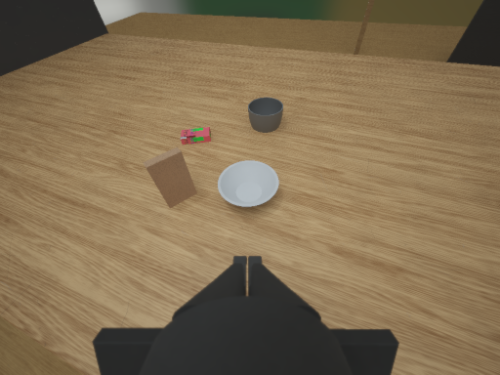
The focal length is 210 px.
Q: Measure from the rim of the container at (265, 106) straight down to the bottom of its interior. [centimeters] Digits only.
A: 3.9
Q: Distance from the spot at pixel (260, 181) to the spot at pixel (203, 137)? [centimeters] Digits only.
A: 15.7
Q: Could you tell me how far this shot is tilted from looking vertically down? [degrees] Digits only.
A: 40
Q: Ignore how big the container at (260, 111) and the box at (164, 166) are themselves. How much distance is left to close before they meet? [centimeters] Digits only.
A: 17.9
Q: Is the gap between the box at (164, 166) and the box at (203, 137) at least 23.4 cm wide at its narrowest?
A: Nope.
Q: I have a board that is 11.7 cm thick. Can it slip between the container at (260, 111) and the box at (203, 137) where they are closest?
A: Nope.
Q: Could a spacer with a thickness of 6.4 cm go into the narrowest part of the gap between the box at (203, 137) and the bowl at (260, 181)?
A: Yep.
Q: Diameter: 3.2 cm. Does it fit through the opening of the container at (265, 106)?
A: Yep.
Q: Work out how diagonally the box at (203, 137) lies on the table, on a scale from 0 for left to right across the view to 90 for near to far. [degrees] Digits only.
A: 7
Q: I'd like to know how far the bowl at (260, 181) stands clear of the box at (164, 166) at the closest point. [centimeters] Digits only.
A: 3.8
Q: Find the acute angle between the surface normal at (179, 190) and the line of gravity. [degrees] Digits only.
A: 90
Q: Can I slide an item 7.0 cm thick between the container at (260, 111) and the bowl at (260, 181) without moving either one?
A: Yep.
